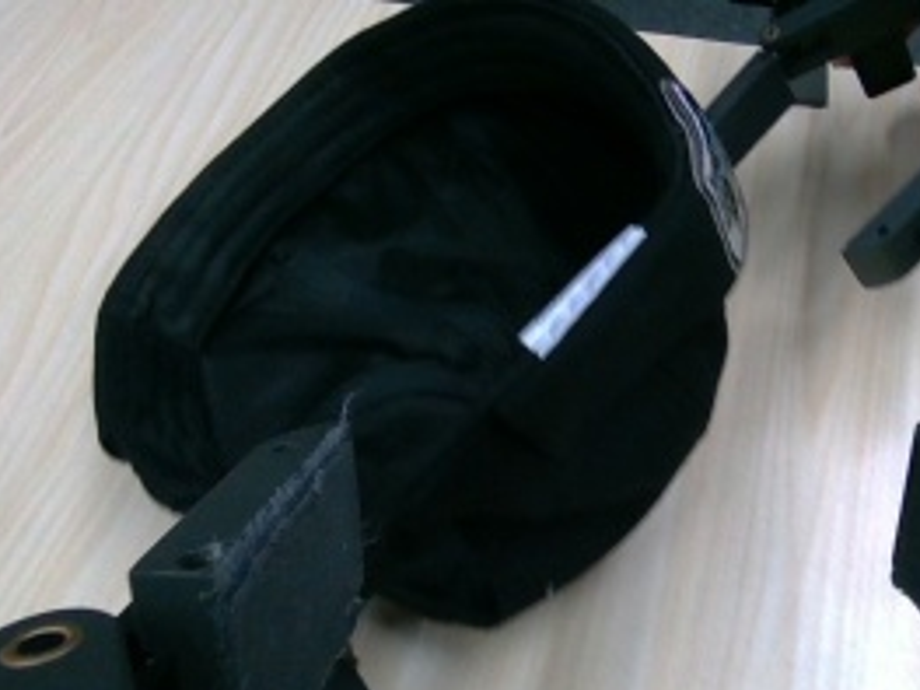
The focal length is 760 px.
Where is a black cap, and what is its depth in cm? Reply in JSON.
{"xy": [435, 271], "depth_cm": 24.9}
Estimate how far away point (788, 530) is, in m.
0.236
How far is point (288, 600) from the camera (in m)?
0.078
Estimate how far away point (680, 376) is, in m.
0.193
